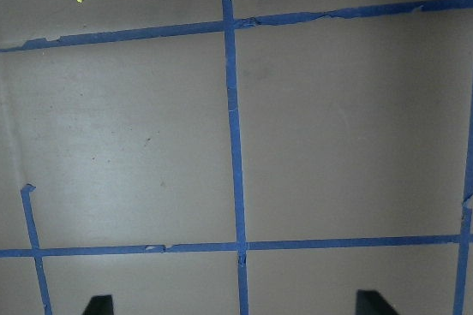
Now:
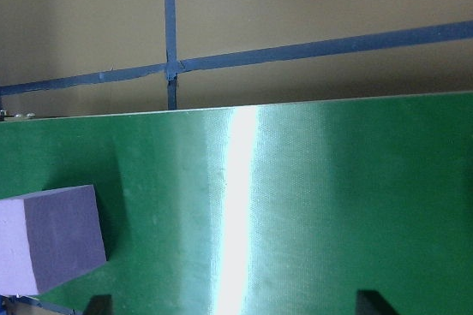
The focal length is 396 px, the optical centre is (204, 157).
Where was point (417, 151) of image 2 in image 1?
out of view
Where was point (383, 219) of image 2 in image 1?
out of view
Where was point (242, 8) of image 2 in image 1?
out of view
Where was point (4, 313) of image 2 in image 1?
out of view
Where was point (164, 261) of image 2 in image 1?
out of view
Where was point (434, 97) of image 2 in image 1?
out of view
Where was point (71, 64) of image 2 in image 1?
out of view
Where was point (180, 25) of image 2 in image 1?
out of view
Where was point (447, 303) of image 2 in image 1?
out of view
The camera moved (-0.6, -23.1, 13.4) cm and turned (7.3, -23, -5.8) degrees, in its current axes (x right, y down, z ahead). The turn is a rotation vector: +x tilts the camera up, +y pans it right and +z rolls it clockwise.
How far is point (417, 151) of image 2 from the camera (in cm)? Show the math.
Same point in image 1: out of view, so can't triangulate
Depth by eye: about 18.8 cm
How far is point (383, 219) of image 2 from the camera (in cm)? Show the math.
Same point in image 1: out of view, so can't triangulate
Depth by eye: about 19.8 cm
